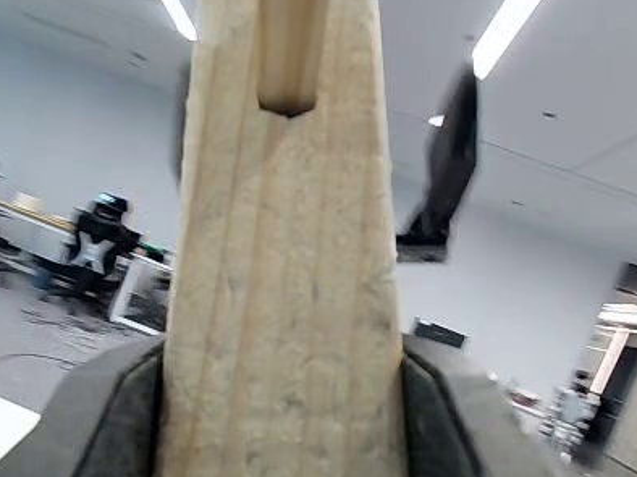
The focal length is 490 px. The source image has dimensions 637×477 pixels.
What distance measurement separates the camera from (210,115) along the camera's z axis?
98 millimetres

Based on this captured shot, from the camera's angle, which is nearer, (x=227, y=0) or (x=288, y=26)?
(x=288, y=26)

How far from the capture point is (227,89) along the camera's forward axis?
3.94 inches

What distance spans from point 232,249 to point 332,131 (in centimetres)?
3.0

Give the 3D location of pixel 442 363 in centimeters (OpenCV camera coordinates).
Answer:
(1.9, 2.0, 7.7)

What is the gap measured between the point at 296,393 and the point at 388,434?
1.6 cm

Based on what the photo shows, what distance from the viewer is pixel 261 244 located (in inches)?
3.44

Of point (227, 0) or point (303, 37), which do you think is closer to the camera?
point (303, 37)

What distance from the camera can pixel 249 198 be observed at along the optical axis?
3.58 inches

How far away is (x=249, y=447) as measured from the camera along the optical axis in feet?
0.24

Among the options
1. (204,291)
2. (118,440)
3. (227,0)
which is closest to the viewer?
(118,440)

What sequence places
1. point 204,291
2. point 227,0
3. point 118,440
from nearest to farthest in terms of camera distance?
point 118,440
point 204,291
point 227,0

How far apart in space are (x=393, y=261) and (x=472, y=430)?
0.04 m

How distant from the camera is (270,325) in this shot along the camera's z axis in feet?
0.27

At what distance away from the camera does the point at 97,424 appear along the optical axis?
58 mm

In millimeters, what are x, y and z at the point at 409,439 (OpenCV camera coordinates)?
(14, 31, 75)

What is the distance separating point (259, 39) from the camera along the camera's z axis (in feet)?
0.30

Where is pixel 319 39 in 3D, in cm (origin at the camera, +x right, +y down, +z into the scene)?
(0.0, -3.4, 9.1)

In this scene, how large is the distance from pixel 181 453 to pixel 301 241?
4.1 centimetres

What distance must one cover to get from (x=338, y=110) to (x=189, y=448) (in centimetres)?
6.7

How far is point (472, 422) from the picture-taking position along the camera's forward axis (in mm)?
62
